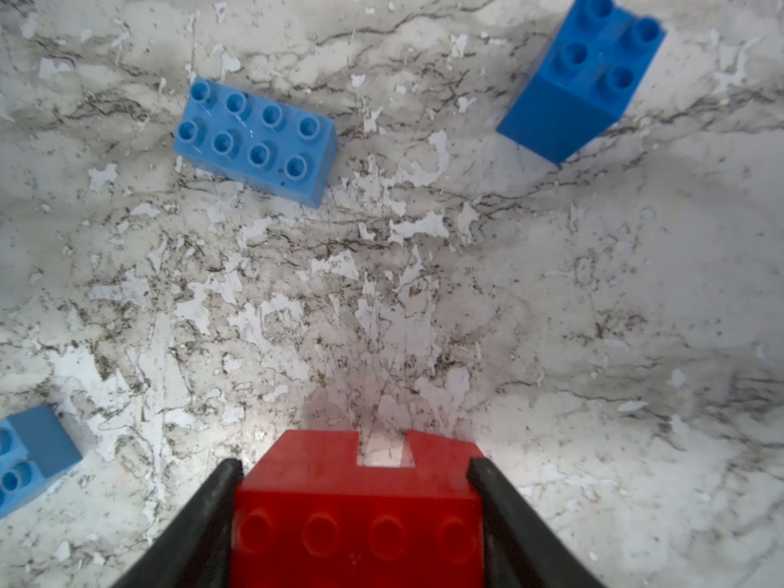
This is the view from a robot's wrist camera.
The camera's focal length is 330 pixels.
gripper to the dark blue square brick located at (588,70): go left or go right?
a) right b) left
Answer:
a)
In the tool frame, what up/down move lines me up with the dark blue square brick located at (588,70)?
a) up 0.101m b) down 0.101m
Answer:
a)
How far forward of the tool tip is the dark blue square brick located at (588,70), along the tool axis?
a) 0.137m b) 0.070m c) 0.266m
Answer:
b)
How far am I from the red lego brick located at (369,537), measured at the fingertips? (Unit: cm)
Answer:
2.0cm
